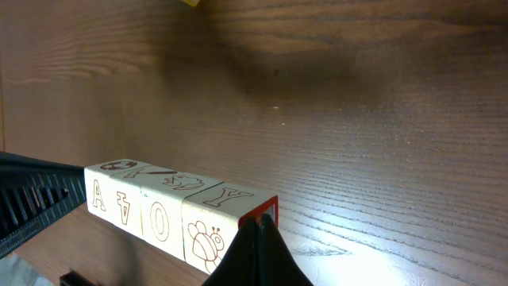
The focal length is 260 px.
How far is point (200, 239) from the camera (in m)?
0.105
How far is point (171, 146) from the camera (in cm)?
33.5
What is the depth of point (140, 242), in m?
0.385
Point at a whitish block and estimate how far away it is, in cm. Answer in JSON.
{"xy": [217, 209], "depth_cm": 10.2}
